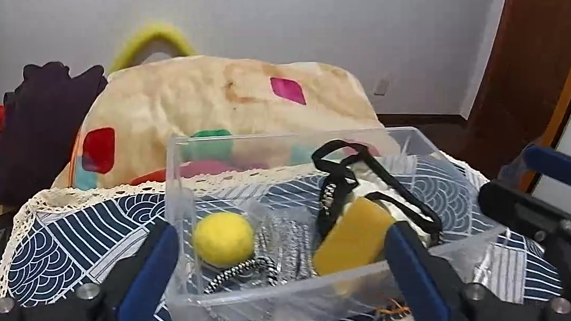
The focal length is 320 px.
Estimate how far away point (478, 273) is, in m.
0.25
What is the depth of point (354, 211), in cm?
22.1
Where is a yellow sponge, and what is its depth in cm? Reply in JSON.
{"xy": [350, 240], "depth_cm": 21.2}
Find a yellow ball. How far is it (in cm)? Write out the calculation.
Position in the image: (224, 239)
Edges: (213, 213), (233, 266)
Size in the image = √((233 − 213)² + (266 − 213)²) = 57 px
Actual size ≈ 4.3 cm
Distance = focal length × actual size ÷ size in the image = 320 × 4.3 ÷ 57 = 24.1 cm
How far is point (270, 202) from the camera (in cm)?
32.3
